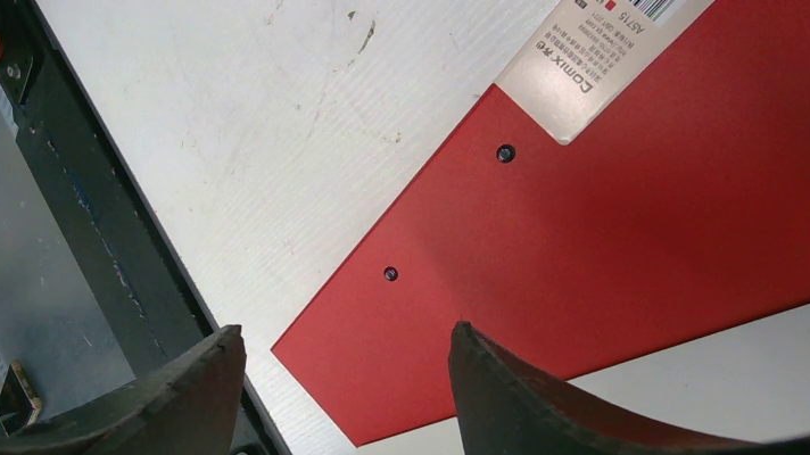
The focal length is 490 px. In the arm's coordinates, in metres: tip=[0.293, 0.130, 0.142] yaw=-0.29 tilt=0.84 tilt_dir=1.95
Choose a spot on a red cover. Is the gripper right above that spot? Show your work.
Red cover: pixel (616, 245)
Going straight down, the gripper lands at: (479, 266)
Gap right in the picture ≈ 0.057 m
Gap up in the picture ≈ 0.016 m
Picture right, in the arm's axes = (cos(yaw), sin(yaw)) = (cos(-0.29), sin(-0.29)) = (0.958, -0.286)
Picture up, in the arm's axes = (-sin(yaw), cos(yaw)) = (0.286, 0.958)
Move = gap right * picture right + gap up * picture up = 0.057 * (0.958, -0.286) + 0.016 * (0.286, 0.958) = (0.059, -0.001) m
New position = tip + move = (0.293, 0.130) + (0.059, -0.001) = (0.352, 0.129) m
Length of the move = sqrt(0.059^2 + (-0.001)^2) = 0.059 m
Lined up (within 0.02 m)? 0.059 >= 0.02, so no
